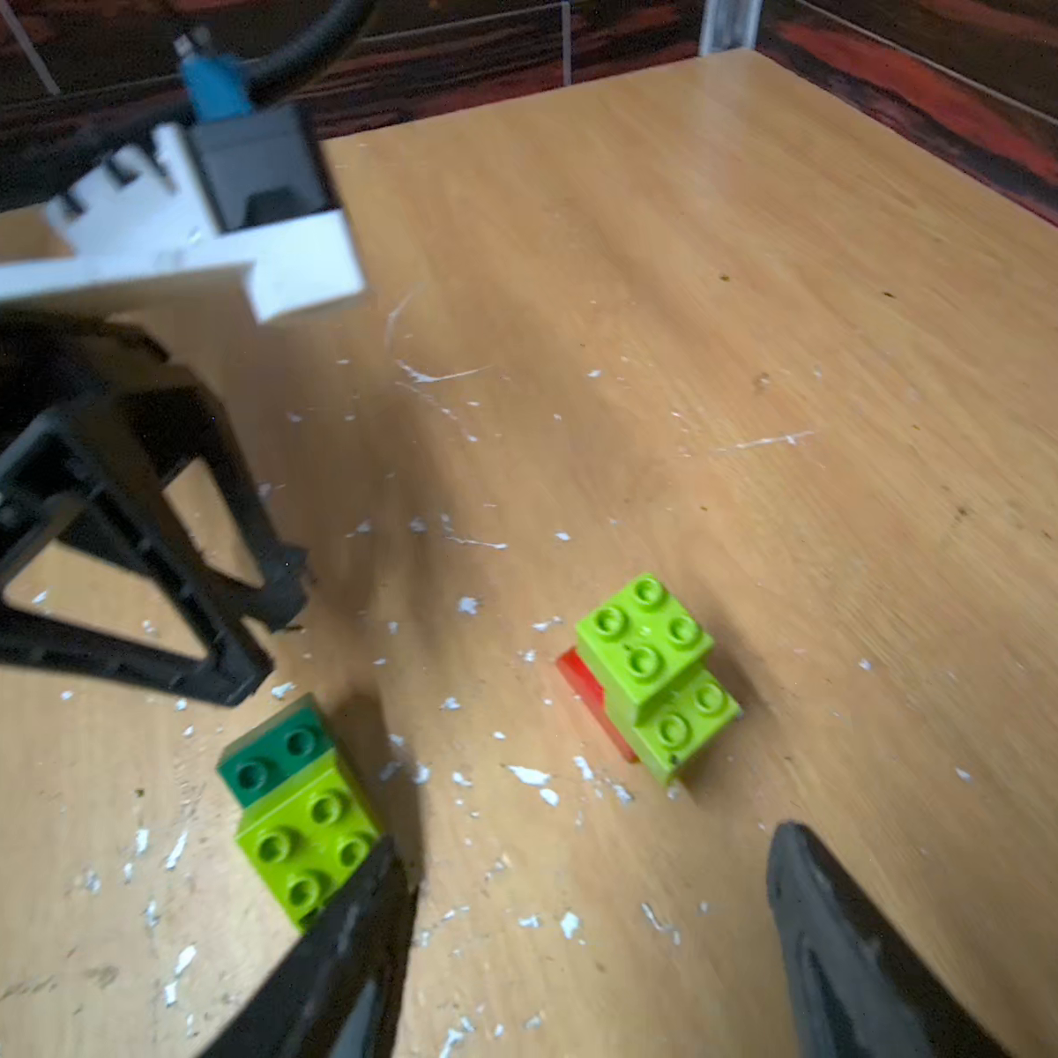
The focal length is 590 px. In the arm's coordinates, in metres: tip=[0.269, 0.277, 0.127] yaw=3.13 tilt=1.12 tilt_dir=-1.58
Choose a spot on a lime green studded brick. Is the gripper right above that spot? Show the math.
Lime green studded brick: at (306, 831)
Spot straight below the gripper: (582, 938)
Error right in the image ≈ -0.084 m
Error up in the image ≈ 0.022 m
Image right, in the arm's axes = (cos(yaw), sin(yaw)) = (cos(3.13), sin(3.13)) = (-1.000, 0.012)
Image up, in the arm's axes = (-sin(yaw), cos(yaw)) = (-0.012, -1.000)
Move = error right · image right + error up · image up = -0.084 · (-1.000, 0.012) + 0.022 · (-0.012, -1.000) = (0.084, -0.023) m
Goal = tip + move = (0.269, 0.277) + (0.084, -0.023) = (0.353, 0.254) m
Length of the move = √(0.084² + (-0.023)²) = 0.087 m
Lined up (within 0.02 m)? 0.087 ≥ 0.02, so no
